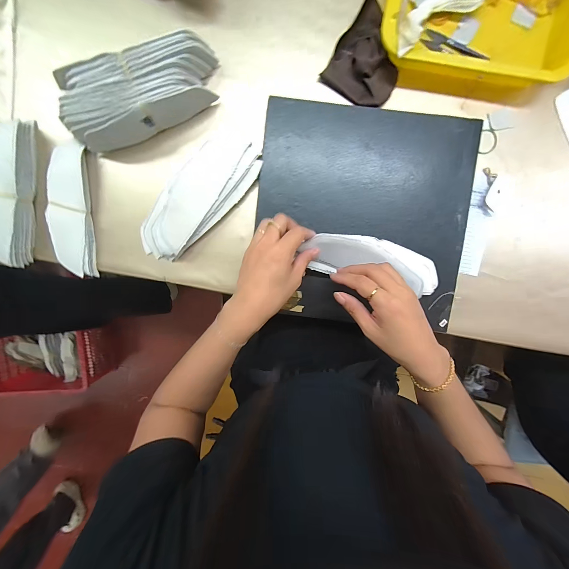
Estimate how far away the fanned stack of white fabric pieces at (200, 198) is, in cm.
36.9
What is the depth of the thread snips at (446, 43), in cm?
34.4
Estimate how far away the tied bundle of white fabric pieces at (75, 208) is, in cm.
38.3
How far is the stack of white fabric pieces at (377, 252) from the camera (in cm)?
34.1
